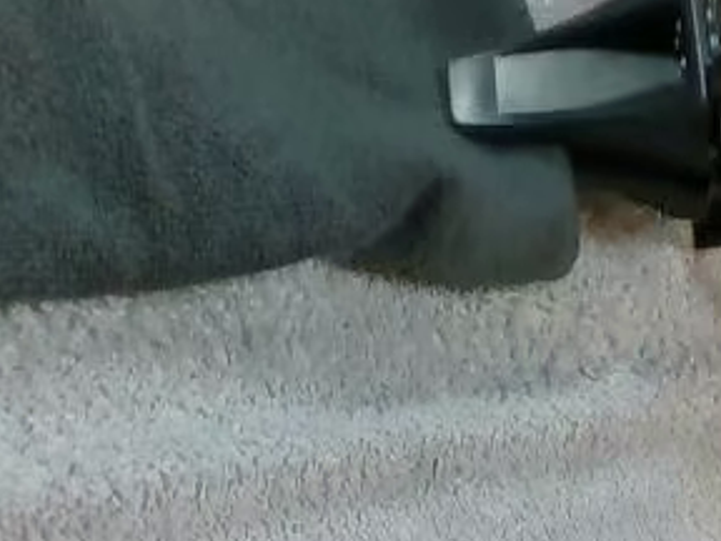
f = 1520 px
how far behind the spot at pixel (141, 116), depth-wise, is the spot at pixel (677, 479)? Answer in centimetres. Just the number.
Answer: 8.0
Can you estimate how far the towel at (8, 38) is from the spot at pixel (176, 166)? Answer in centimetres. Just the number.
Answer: 4.0
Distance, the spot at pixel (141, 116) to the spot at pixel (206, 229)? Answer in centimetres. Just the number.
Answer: 2.6
